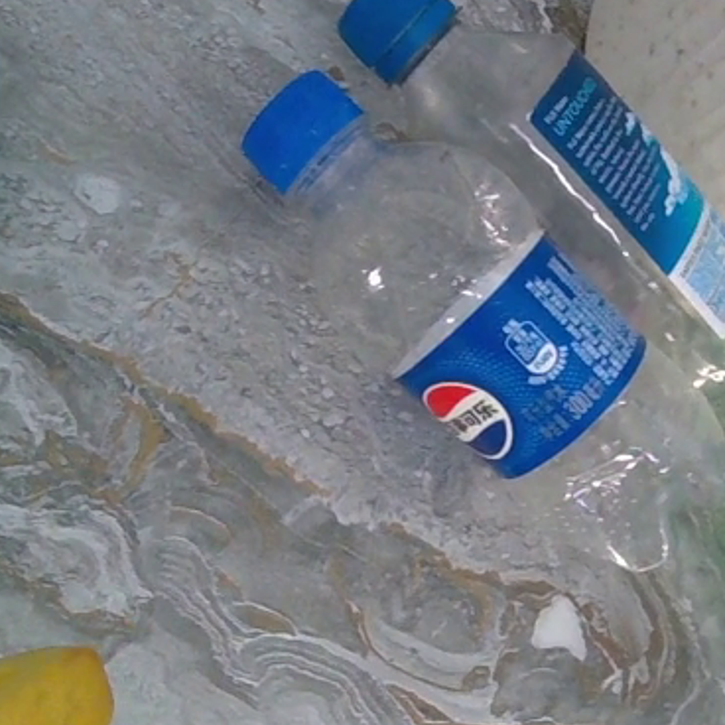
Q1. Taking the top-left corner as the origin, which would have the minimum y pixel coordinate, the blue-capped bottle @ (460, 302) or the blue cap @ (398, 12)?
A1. the blue cap

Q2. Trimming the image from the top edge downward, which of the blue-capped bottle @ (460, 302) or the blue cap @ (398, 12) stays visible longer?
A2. the blue-capped bottle

